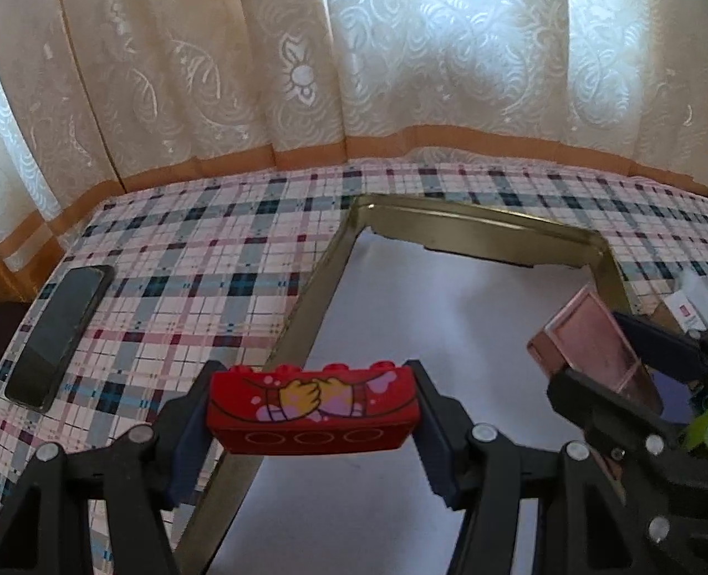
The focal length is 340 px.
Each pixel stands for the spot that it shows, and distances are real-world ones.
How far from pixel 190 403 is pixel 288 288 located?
168 mm

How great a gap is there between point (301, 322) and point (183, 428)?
4.13 inches

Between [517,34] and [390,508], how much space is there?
41.6 cm

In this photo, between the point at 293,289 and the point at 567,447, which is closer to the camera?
the point at 567,447

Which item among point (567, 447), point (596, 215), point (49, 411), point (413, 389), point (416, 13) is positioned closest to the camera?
point (567, 447)

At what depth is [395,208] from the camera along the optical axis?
0.805 feet

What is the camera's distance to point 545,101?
30.9 centimetres

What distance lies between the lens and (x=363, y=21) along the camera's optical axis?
247 millimetres

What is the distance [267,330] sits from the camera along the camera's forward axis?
0.223 metres

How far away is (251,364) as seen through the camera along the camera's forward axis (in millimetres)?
205

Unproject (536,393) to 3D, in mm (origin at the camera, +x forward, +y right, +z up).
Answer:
(175, 111, -63)

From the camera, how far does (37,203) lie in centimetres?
32.0

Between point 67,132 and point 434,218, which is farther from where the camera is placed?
point 67,132

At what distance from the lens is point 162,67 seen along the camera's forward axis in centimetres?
26.8

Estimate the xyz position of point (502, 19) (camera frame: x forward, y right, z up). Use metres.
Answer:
(0.244, 0.166, 0.272)

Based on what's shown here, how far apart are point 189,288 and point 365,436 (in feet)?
0.707

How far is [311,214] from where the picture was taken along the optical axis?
0.314m

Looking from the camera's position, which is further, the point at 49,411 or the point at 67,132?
the point at 67,132

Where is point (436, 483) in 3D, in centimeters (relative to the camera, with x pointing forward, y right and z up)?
(7.8, 2.3, -5.2)

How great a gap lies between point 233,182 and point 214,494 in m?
0.346

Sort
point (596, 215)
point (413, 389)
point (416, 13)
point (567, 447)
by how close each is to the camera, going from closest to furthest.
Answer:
point (567, 447)
point (413, 389)
point (416, 13)
point (596, 215)

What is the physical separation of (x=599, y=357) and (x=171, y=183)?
46.4 centimetres

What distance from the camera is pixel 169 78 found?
0.919 ft
